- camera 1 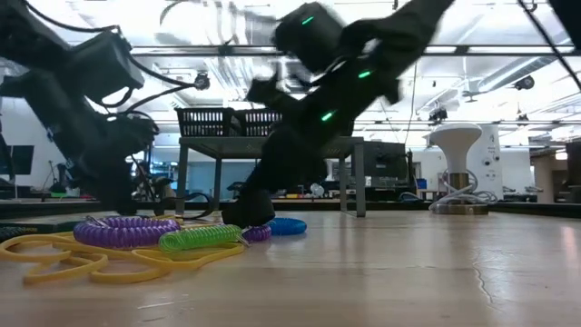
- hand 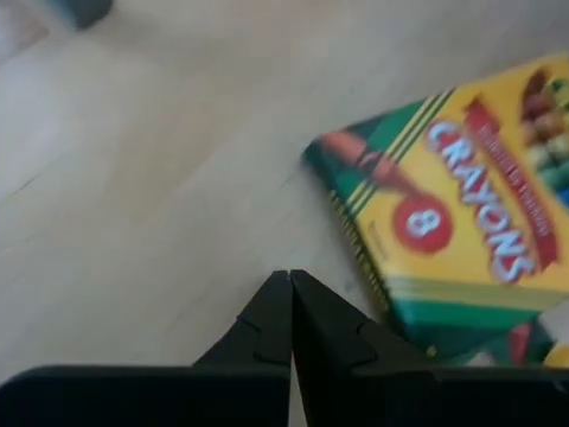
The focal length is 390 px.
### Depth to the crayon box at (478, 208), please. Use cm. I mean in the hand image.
About 10.8cm

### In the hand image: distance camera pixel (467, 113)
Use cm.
About 11.4cm

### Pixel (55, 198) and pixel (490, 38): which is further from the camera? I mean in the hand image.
Pixel (490, 38)

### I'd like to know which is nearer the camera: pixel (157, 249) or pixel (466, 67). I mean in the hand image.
Pixel (157, 249)

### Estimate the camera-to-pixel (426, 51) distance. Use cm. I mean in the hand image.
About 12.8cm

